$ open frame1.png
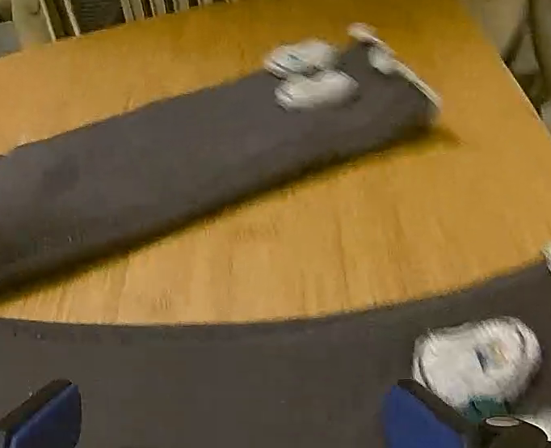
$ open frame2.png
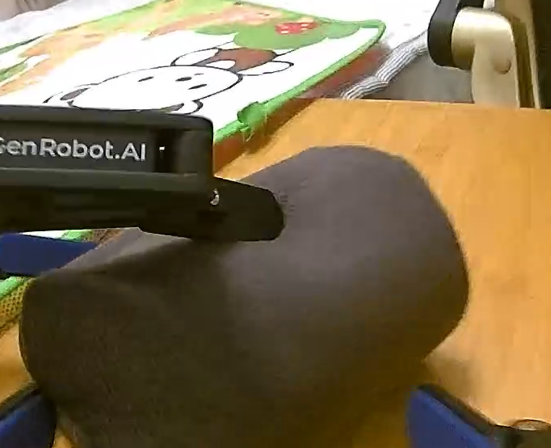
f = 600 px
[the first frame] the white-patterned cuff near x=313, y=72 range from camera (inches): 11
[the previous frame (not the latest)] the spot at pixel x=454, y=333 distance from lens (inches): 7
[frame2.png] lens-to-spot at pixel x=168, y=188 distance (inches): 5
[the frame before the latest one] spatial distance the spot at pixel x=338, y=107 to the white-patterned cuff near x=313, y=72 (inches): 1
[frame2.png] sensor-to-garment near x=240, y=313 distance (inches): 6
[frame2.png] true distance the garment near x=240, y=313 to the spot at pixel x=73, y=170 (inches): 2
